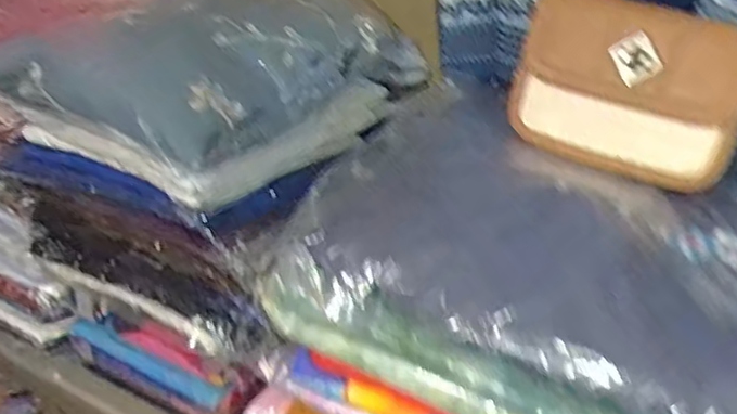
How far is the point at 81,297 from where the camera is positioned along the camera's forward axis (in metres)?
0.753

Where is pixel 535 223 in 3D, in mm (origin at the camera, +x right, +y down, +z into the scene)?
(128, 13, 554)

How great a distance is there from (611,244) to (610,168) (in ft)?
0.286

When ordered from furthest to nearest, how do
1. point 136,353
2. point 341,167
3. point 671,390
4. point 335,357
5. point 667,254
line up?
point 136,353, point 341,167, point 335,357, point 667,254, point 671,390

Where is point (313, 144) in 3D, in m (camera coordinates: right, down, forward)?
(-0.050, -0.057, 0.681)

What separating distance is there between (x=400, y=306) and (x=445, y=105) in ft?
0.865

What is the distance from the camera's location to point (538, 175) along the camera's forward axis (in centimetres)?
59.2

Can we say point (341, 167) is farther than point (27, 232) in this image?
No

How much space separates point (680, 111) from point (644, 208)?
0.294 feet

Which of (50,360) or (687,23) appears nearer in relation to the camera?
(687,23)

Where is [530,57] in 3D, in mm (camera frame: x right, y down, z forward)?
(133, -122, 594)

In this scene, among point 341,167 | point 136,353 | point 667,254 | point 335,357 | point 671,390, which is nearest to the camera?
point 671,390

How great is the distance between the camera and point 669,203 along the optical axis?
1.847 ft

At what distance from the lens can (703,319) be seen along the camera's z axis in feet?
1.615

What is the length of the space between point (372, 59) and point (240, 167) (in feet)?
0.602

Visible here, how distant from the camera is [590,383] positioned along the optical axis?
46.2 centimetres

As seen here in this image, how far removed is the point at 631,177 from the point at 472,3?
0.812 ft

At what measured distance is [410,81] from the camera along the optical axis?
2.591 feet

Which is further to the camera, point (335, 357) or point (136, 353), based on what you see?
point (136, 353)

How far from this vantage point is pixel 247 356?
0.657m

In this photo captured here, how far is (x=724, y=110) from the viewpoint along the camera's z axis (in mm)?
565

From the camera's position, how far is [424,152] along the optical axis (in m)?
0.641

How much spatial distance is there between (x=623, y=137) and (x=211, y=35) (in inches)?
14.02
